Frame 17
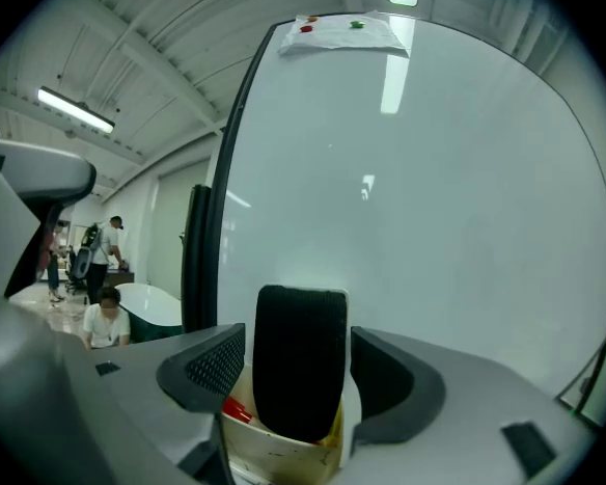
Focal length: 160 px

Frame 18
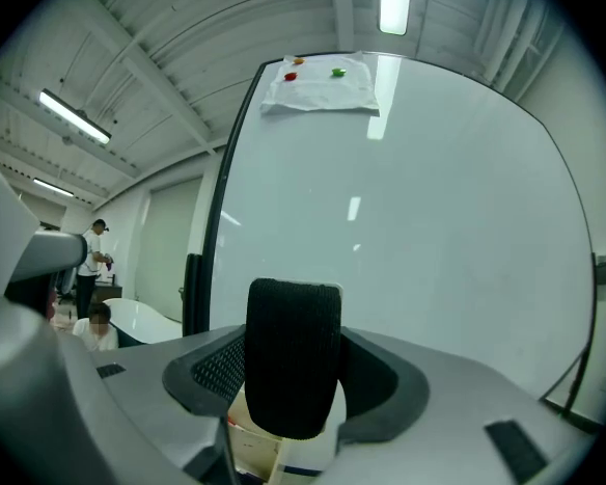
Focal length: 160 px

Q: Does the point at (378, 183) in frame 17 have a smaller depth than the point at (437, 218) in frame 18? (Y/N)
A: Y
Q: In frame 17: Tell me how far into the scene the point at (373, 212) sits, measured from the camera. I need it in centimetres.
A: 10.6 cm
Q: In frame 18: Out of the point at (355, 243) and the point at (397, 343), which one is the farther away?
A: the point at (355, 243)
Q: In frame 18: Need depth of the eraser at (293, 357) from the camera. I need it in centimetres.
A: 7.8 cm
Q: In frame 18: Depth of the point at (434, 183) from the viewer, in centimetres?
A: 15.7 cm
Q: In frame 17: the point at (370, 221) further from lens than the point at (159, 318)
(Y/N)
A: N
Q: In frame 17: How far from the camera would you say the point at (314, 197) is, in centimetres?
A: 11.8 cm
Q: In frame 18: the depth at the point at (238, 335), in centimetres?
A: 8.5 cm
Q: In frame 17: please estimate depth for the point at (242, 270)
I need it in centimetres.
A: 12.5 cm
